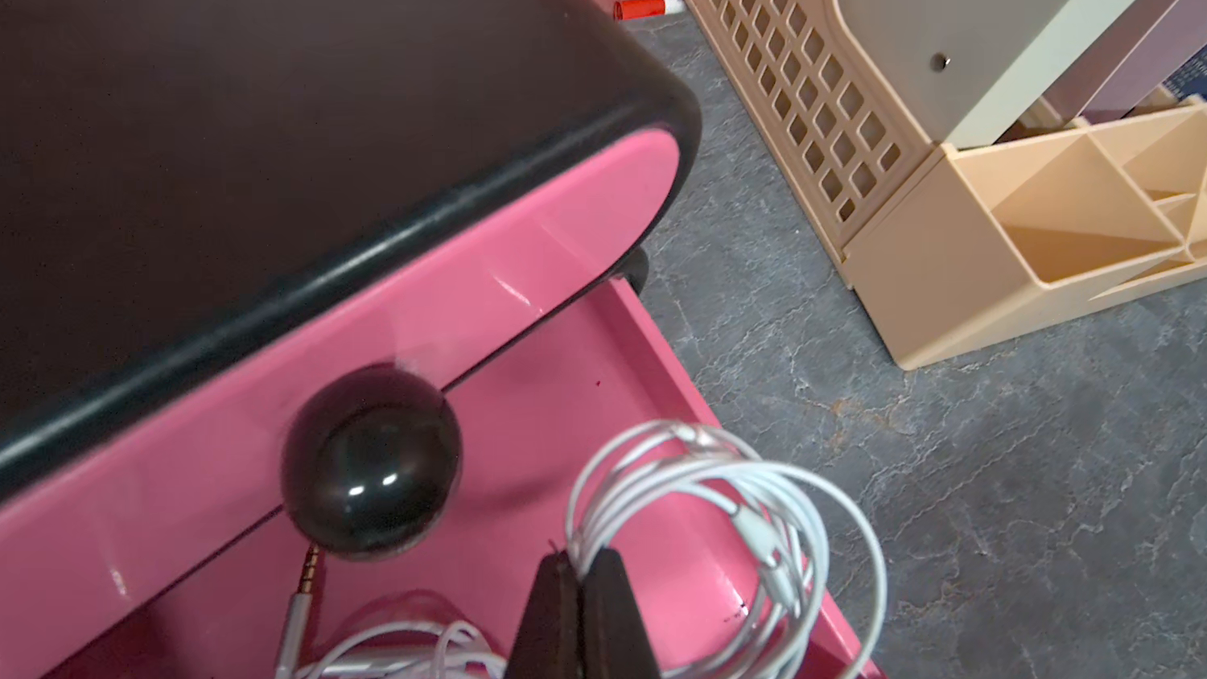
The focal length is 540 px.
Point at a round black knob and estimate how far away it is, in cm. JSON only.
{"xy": [374, 450], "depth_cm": 8.8}
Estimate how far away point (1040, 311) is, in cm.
25.5
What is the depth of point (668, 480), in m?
0.098
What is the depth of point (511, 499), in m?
0.172
